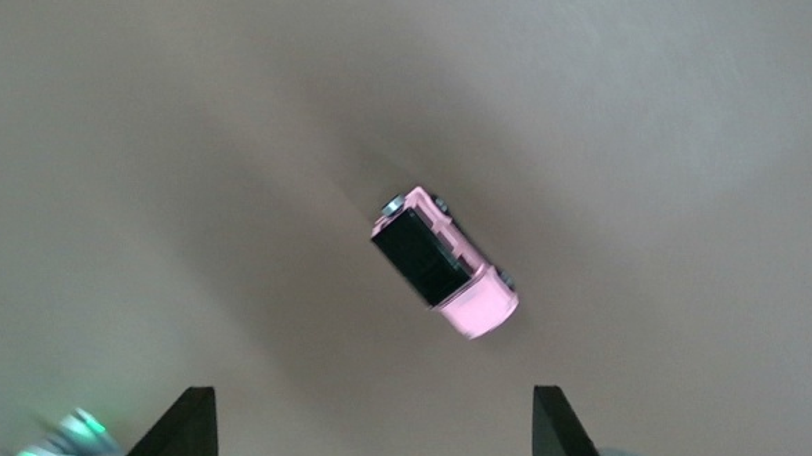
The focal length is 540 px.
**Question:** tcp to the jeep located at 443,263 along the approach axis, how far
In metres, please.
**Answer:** about 0.205 m

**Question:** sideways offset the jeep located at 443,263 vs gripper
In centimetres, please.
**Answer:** right by 3.3 cm

